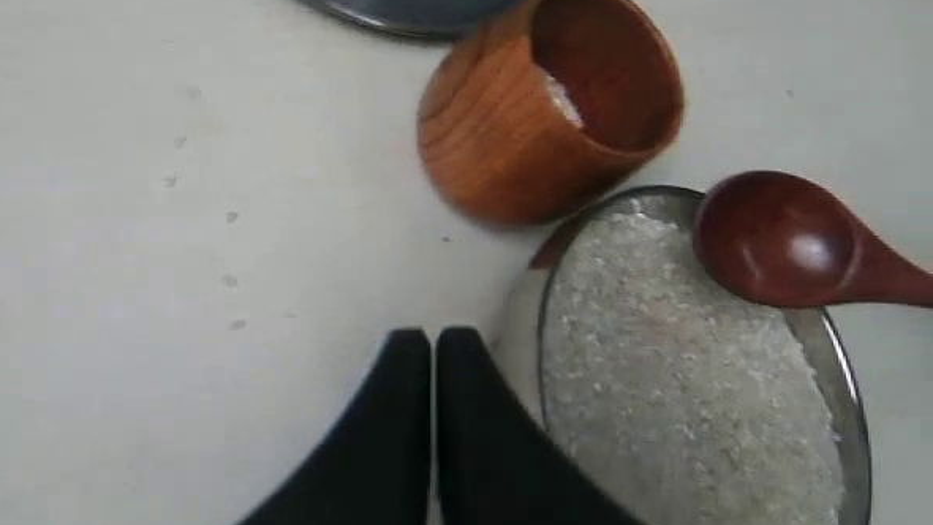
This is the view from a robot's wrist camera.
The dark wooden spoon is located 169 mm from the end effector's fingertips.
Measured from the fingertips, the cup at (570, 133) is 127 mm away.
